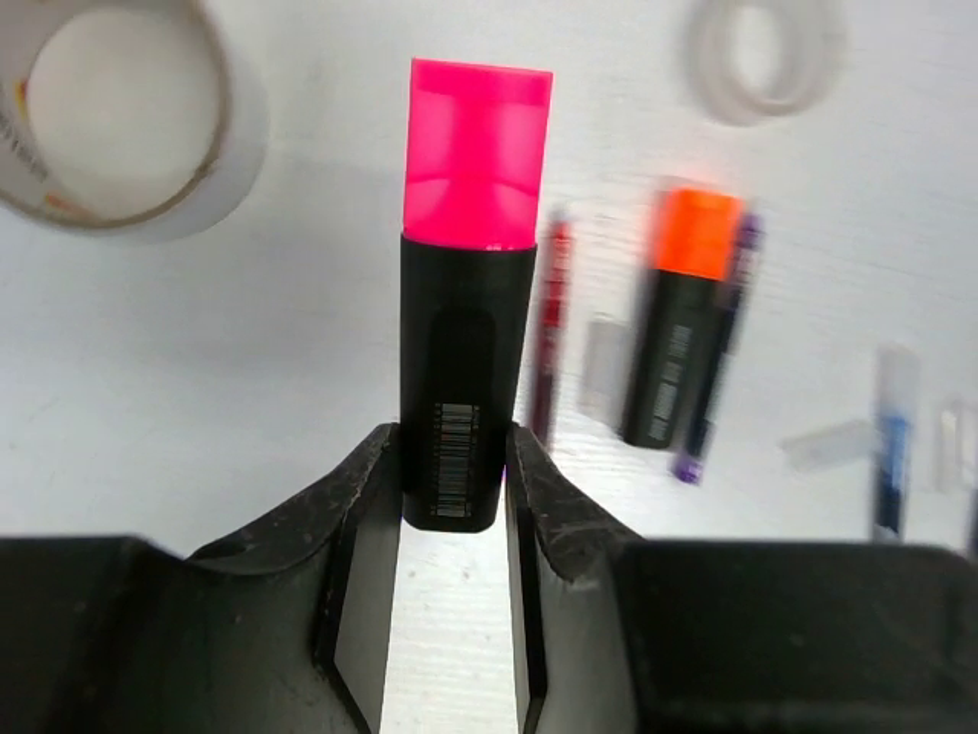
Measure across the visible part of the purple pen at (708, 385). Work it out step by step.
Physical size ≈ 11.7 cm
Opposite edges: (684, 482), (752, 212)
Size in the image = √((752 − 684)² + (482 − 212)²) = 278 px
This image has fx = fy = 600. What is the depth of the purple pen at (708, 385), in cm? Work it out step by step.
Depth = focal length × physical size ÷ size in the image = 600 × 11.7 ÷ 278 = 25.3 cm
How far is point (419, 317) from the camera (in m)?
0.123
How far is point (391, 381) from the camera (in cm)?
24.0
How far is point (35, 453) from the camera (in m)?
0.226
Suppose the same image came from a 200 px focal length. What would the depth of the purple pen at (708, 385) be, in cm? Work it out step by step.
Depth = focal length × physical size ÷ size in the image = 200 × 11.7 ÷ 278 = 8.4 cm
